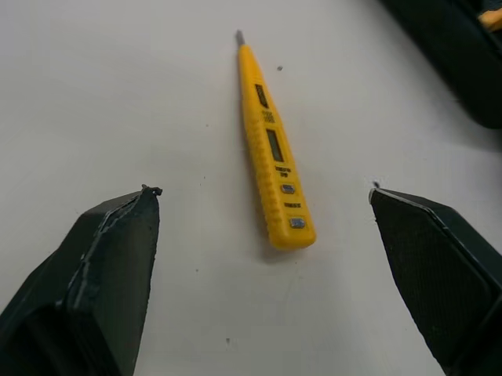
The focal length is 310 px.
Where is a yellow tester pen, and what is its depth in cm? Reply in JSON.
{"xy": [292, 231], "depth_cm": 12.4}
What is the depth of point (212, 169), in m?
0.144
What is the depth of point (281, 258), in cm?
13.0
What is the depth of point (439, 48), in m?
0.186
